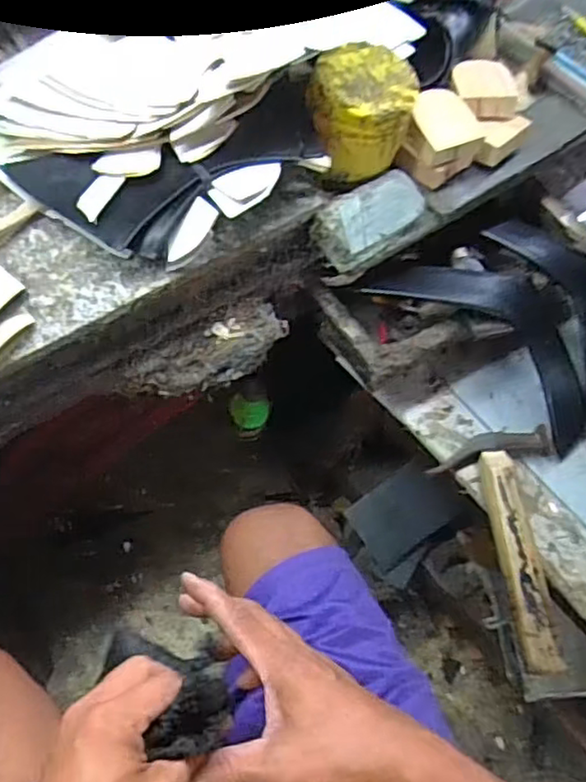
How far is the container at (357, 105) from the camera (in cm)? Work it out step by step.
Edges: (363, 43), (363, 182)
True size ≈ 12.7 cm
Size in the image = 182 − 43 = 139 px
Focal length ≈ 640 px
Distance from the camera = focal length × true size ÷ size in the image = 640 × 12.7 ÷ 139 = 58.5 cm
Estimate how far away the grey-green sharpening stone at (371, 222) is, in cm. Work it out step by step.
Edges: (321, 251), (416, 184)
True size ≈ 10.9 cm
Size in the image = √((416 − 321)² + (251 − 184)²) = 116 px
Distance from the camera = focal length × true size ÷ size in the image = 640 × 10.9 ÷ 116 = 60.1 cm
